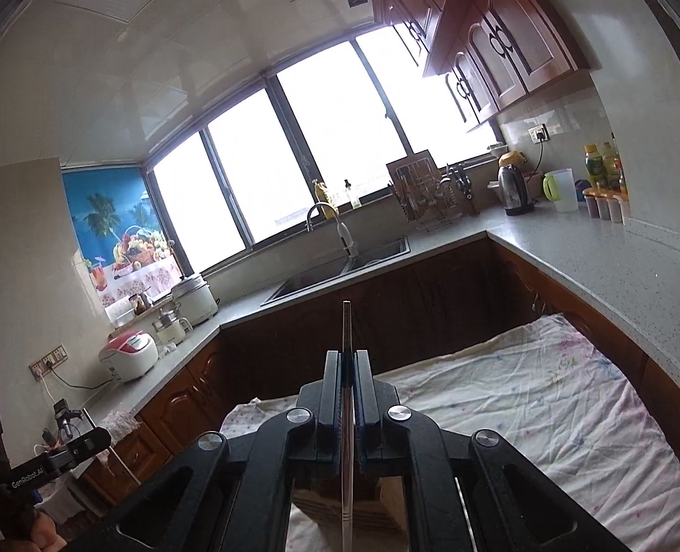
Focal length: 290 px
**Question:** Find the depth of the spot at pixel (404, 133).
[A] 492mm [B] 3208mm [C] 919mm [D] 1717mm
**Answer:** D

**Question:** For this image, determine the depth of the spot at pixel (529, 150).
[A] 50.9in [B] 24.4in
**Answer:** A

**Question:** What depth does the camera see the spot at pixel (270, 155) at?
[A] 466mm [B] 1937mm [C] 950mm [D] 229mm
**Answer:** B

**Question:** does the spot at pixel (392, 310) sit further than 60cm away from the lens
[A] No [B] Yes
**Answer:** B

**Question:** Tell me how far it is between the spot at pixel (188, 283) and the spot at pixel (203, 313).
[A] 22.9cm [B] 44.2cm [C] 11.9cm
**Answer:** A

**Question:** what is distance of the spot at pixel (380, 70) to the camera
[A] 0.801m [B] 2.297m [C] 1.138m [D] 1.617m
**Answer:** D

